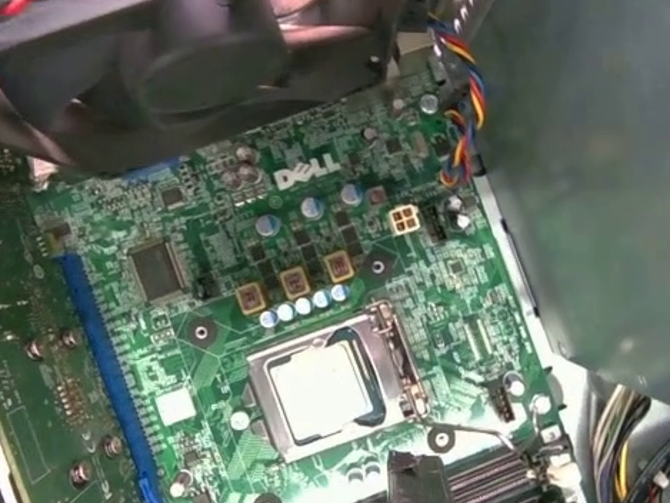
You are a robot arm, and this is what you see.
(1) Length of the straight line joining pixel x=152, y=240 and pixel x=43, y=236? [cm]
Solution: approximately 3.8 cm
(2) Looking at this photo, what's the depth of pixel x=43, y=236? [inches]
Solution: approximately 8.5 in
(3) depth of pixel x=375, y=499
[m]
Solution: approximately 0.226 m
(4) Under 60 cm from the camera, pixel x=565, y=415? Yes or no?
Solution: yes
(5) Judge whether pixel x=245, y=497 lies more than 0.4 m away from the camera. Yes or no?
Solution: no
